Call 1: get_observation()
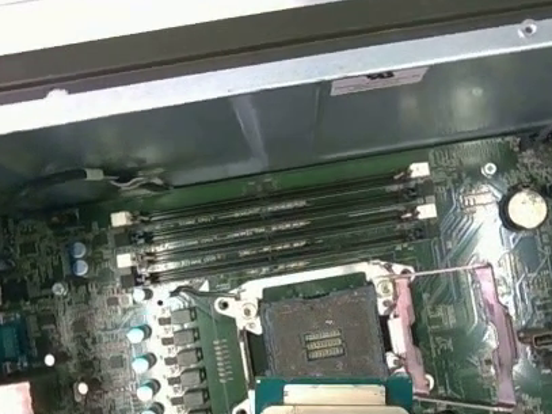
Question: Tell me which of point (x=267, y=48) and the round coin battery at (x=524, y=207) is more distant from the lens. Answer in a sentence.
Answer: Looking at point (x=267, y=48) and the round coin battery at (x=524, y=207), the one further back is the round coin battery at (x=524, y=207).

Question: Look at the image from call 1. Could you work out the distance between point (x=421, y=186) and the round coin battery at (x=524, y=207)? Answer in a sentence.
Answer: The Euclidean distance from point (x=421, y=186) to the round coin battery at (x=524, y=207) measures 0.057 m.

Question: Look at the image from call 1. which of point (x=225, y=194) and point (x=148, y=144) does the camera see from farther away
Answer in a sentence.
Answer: Between point (x=225, y=194) and point (x=148, y=144), the object deeper in the scene is point (x=225, y=194).

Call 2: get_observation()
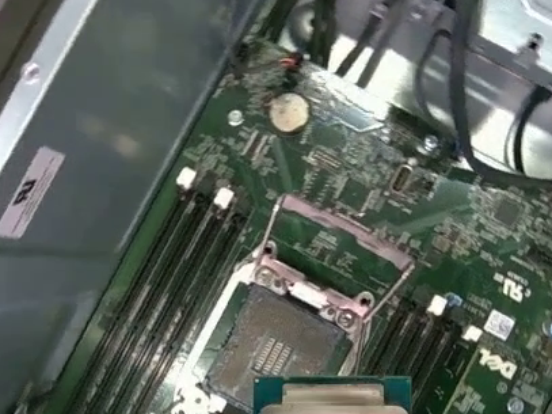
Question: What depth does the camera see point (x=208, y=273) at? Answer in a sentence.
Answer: Looking through the camera, point (x=208, y=273) is about 0.274 m away.

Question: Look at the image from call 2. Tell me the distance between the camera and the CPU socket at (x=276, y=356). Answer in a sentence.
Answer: The range from the camera to the CPU socket at (x=276, y=356) is 0.267 m.

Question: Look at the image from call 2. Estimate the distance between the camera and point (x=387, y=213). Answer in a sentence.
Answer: Relative to the camera, point (x=387, y=213) sits at a depth of 0.276 m.

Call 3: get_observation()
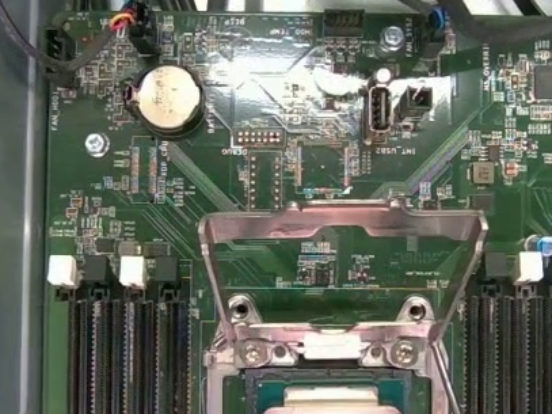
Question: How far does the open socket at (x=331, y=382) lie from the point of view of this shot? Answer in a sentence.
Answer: Seen from the camera, the open socket at (x=331, y=382) lies at a depth of 0.156 m.

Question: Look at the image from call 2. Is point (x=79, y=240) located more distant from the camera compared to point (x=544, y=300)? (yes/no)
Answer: no

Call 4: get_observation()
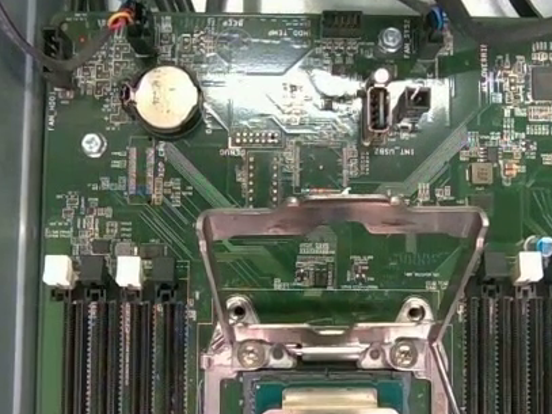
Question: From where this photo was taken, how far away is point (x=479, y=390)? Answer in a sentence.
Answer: The camera sees point (x=479, y=390) at a depth of 0.161 m.

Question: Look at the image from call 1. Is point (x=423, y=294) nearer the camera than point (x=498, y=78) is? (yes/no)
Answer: no

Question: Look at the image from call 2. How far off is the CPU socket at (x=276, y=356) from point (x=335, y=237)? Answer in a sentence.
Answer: The segment joining point (x=335, y=237) and the CPU socket at (x=276, y=356) has a length of 0.068 m.

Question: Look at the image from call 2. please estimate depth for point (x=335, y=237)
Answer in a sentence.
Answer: From where the picture was taken, point (x=335, y=237) is about 0.276 m away.

